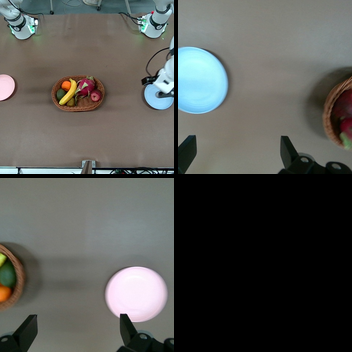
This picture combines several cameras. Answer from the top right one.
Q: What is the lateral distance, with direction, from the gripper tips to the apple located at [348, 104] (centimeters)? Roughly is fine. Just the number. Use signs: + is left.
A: -26
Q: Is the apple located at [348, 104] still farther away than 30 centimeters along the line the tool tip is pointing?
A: No.
